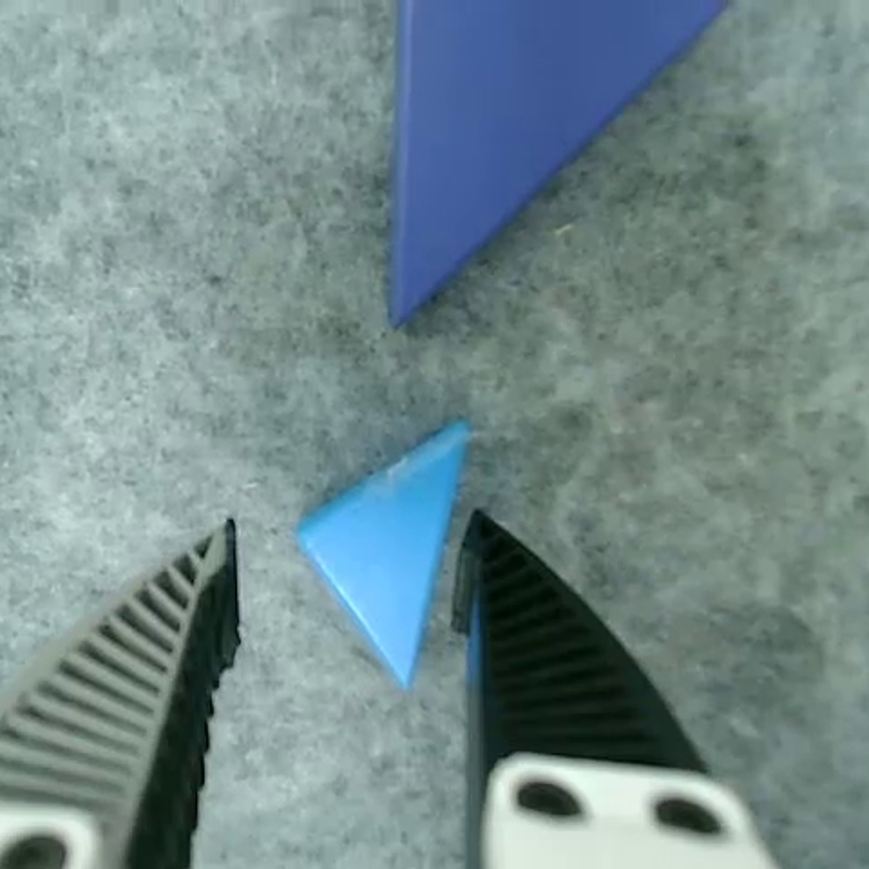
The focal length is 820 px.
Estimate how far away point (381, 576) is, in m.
0.14
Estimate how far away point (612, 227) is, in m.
0.14
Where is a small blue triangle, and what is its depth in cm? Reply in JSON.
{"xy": [390, 545], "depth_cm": 13.8}
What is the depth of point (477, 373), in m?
0.14
